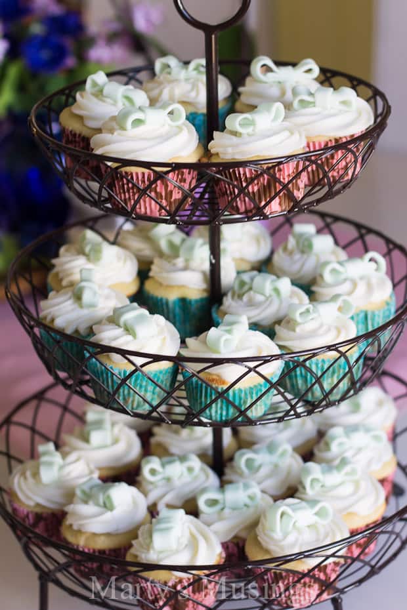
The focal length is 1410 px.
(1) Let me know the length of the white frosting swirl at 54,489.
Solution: About 0.067 meters.
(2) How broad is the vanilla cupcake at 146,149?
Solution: About 0.072 meters.
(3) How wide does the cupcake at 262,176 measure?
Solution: About 0.074 meters.
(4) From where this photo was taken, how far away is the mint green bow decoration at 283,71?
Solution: About 1.046 meters.
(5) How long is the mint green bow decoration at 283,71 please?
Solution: About 0.051 meters.
